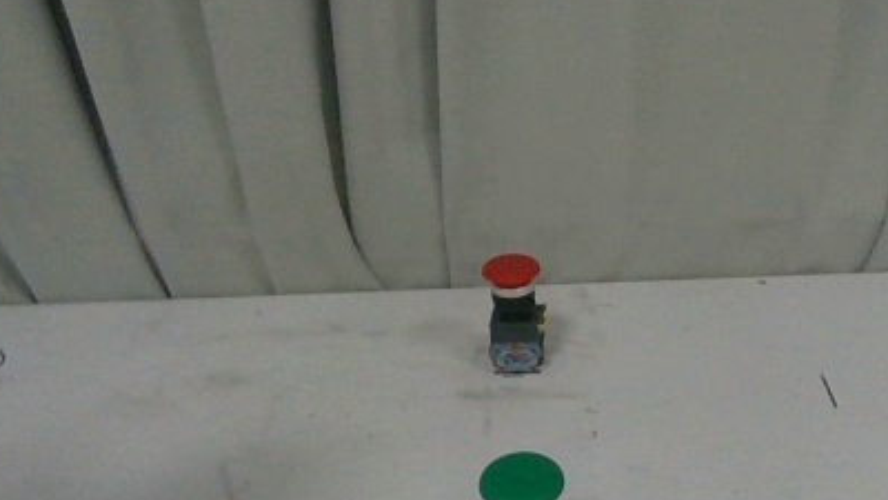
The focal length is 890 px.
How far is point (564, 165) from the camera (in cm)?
64.3
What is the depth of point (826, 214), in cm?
67.9
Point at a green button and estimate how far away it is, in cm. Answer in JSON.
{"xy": [522, 481], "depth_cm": 40.3}
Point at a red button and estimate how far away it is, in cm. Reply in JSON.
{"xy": [509, 270], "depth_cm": 57.9}
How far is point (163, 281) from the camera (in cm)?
71.3
